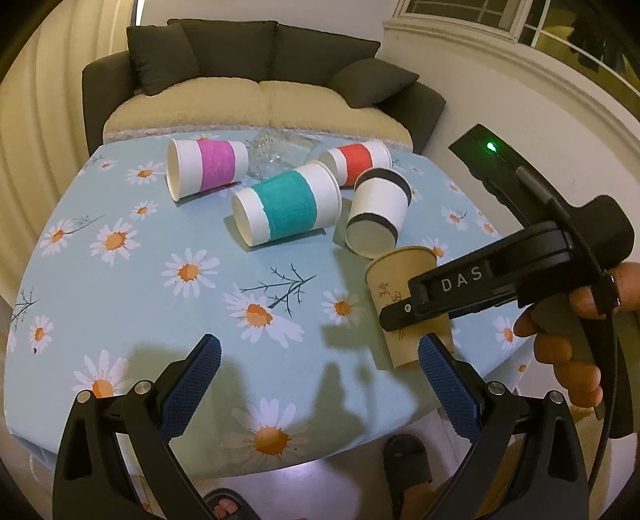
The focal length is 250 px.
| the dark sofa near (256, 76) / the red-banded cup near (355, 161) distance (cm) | 102 |
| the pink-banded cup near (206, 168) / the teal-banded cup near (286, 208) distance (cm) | 11 |
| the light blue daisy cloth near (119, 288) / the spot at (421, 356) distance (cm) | 24 |
